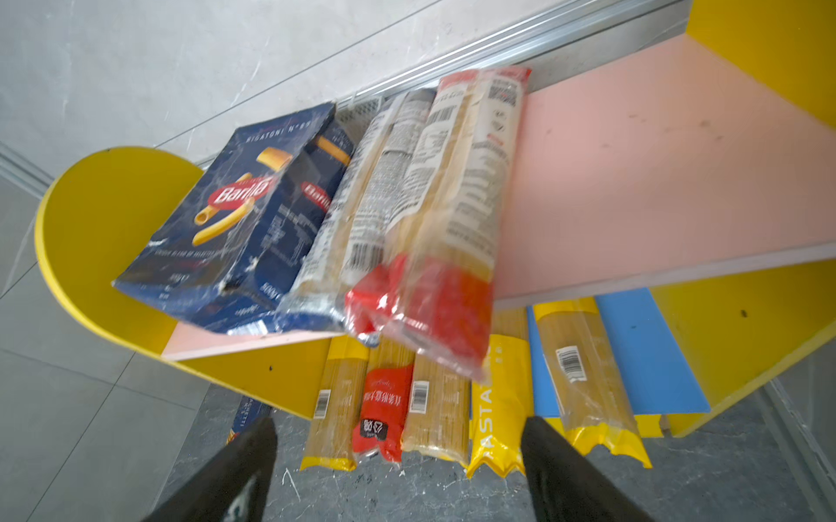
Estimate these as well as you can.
(1) If I nudge the red logo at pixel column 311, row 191 horizontally to increase its separation from the gripper, does it move right or left?
Solution: left
(2) To slide the yellow bag at pixel column 596, row 412 away from the centre of the photo, which side of it should you push on, right or left?
Solution: left
